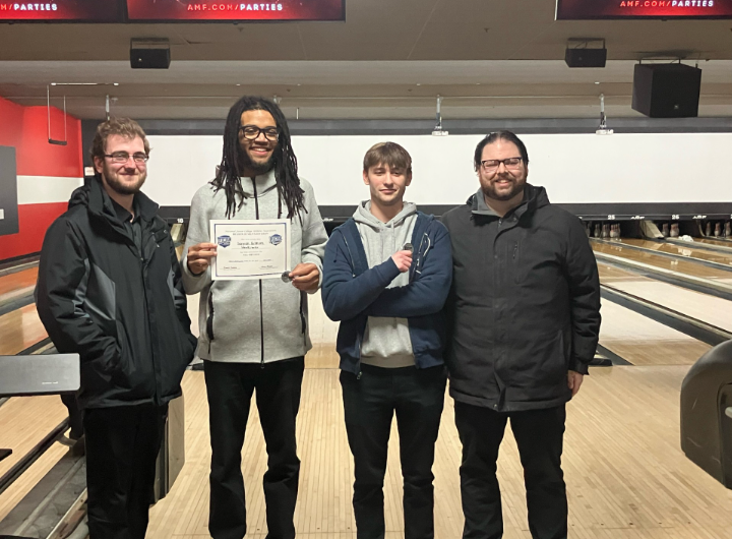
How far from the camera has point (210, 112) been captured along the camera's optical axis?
28.7ft

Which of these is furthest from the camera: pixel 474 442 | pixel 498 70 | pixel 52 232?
pixel 498 70

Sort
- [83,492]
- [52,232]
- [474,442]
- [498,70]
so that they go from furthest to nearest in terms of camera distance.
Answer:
[498,70] > [83,492] > [474,442] > [52,232]

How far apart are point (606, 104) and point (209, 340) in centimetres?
782

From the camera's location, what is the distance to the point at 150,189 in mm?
4773

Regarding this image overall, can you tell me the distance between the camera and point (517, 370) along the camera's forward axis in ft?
5.26

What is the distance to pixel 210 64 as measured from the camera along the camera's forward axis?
19.3 ft

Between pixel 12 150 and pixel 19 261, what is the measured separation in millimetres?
3603

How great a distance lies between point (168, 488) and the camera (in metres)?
2.14

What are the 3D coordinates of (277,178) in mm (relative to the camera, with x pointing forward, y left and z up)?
(1685, 231, 236)

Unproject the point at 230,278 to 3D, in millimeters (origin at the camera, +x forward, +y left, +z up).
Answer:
(1566, 327, -21)

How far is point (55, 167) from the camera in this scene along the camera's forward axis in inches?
392

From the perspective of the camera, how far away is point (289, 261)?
161 centimetres

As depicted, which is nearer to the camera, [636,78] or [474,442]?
[474,442]

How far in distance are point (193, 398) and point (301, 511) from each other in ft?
4.37

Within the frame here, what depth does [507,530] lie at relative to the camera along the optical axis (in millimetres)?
1933

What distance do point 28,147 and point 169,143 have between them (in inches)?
203

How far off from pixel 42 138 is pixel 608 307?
7.89 metres

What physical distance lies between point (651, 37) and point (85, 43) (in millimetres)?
3557

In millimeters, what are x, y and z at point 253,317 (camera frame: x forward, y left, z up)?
(1634, 282, -121)

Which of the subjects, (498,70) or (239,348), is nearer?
(239,348)

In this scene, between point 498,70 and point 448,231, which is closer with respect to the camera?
point 448,231

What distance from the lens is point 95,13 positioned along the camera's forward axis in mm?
2957
